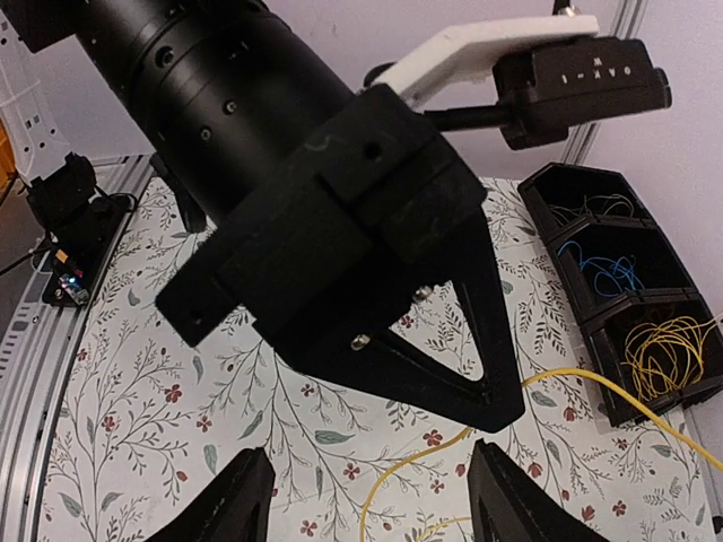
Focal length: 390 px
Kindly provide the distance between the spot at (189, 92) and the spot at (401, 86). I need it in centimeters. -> 5.2 cm
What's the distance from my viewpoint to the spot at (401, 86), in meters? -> 0.077 m
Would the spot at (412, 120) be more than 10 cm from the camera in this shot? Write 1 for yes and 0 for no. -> 0
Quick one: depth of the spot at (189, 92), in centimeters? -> 8.2 cm
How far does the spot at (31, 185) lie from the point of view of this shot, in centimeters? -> 30.0 cm
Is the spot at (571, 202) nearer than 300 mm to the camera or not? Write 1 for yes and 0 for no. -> 0
